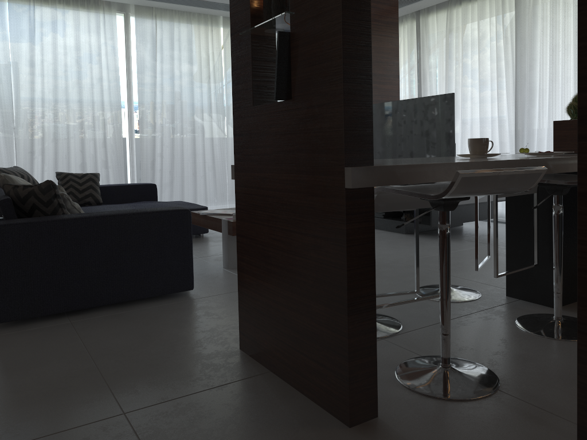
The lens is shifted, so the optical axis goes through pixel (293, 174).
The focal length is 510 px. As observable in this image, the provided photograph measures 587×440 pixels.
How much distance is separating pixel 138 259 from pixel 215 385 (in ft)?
3.75

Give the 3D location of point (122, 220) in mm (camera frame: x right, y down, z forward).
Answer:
(-903, 240, 2673)

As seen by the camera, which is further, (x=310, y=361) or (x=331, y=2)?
(x=310, y=361)

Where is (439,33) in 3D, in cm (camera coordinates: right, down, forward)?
(181, -175, 625)

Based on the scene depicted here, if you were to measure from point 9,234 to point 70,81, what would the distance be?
3684 mm

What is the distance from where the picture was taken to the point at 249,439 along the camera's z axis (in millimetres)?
1427

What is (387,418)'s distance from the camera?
1.52 m

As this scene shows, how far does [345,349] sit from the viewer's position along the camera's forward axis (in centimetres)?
147

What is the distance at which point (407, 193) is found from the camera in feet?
5.43

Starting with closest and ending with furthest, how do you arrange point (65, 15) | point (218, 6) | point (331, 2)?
point (331, 2) → point (65, 15) → point (218, 6)

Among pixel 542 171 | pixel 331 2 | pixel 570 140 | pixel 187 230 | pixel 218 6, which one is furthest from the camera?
pixel 218 6

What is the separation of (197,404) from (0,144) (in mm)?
4697

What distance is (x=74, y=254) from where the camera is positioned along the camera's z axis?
255 centimetres

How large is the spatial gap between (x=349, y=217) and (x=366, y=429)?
0.61 m

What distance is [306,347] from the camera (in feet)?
5.40

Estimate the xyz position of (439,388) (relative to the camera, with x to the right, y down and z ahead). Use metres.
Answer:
(0.48, 0.71, 1.68)

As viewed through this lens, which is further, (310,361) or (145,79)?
(145,79)

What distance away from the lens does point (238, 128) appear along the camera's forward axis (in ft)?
6.58

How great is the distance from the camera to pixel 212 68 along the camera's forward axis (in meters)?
6.43

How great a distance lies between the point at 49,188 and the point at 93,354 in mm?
954

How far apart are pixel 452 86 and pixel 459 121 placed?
0.43m

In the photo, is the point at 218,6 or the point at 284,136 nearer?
the point at 284,136

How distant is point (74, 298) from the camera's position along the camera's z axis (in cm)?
256
